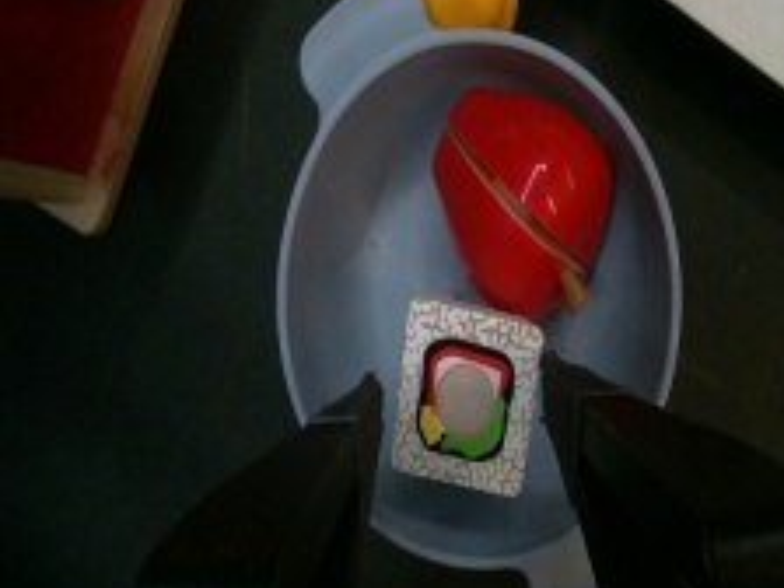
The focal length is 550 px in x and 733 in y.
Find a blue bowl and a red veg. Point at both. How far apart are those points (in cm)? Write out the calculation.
Blue bowl: at (355, 278), depth ≈ 21.1 cm
Red veg: at (526, 194), depth ≈ 16.6 cm
Difference across the image ≈ 6.2 cm
Depth difference = 21.1 - 16.6 = 4.5 cm
Total distance = sqrt(difference across the image^2 + depth difference^2) = sqrt(6.2^2 + 4.5^2) = 7.7 cm
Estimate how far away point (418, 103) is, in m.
0.188
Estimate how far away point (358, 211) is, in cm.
20.6
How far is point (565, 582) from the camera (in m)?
0.176
